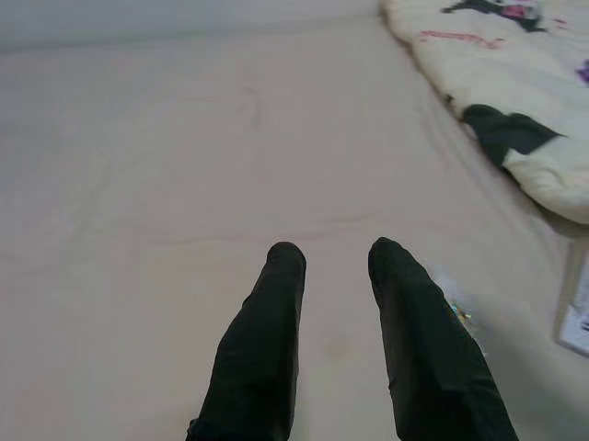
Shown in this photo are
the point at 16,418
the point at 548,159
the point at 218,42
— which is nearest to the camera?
the point at 16,418

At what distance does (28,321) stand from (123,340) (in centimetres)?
12.2

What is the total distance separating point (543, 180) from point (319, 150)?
0.299m

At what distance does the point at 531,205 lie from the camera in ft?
1.585

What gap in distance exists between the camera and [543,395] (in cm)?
34.9

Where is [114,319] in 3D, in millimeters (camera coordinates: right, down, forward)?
(-207, 113, 425)

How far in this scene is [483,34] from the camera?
2.252 feet

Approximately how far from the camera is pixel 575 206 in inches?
16.80

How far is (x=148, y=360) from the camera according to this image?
1.291ft

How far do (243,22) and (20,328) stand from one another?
750mm

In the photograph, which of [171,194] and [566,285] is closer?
[566,285]

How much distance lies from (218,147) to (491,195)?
0.406m

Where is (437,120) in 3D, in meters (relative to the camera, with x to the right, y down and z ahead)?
(0.227, -0.160, 0.607)

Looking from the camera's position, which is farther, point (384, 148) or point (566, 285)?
point (384, 148)

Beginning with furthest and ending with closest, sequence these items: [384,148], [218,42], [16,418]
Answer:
[218,42], [384,148], [16,418]

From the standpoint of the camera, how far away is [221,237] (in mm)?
487

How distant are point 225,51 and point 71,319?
0.621 meters

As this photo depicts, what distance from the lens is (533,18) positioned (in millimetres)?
739

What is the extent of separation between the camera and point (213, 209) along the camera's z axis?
1.698 ft

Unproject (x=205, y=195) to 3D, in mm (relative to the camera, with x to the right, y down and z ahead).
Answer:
(-130, -35, 535)

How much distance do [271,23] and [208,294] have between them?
2.280 ft

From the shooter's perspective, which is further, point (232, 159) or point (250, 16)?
point (250, 16)

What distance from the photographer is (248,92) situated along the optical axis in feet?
2.299
